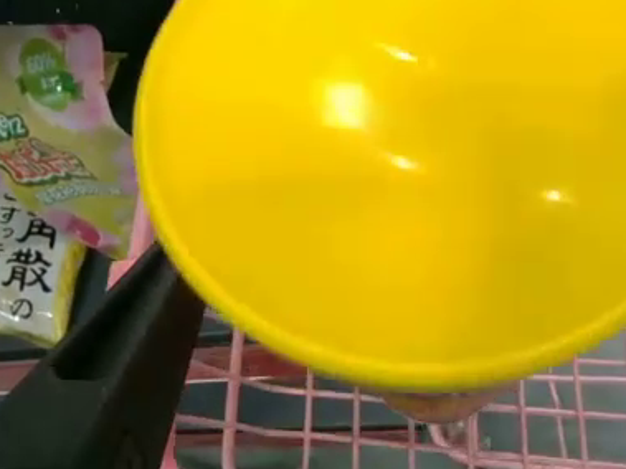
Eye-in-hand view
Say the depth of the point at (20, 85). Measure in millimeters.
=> Roughly 302 millimeters.
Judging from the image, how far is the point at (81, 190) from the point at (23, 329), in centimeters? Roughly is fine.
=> approx 17 centimeters
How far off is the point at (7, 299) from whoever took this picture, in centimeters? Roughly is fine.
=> The depth is 47 centimeters.
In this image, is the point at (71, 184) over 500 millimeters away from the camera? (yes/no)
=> no
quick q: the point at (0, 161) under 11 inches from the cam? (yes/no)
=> no
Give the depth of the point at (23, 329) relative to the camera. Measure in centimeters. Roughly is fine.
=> Maybe 47 centimeters.
